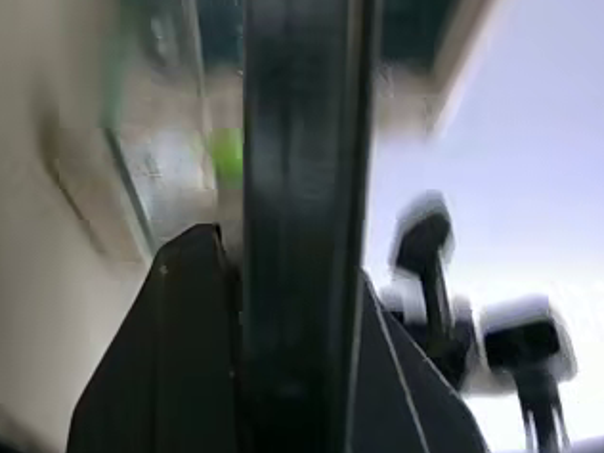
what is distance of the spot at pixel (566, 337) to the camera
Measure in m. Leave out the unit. 0.414
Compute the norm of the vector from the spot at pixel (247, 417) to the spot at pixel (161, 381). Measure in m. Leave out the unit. 0.009
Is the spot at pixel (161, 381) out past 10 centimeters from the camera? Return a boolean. false
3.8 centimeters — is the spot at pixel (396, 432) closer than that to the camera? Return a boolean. false
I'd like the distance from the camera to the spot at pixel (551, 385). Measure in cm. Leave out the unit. 39.0
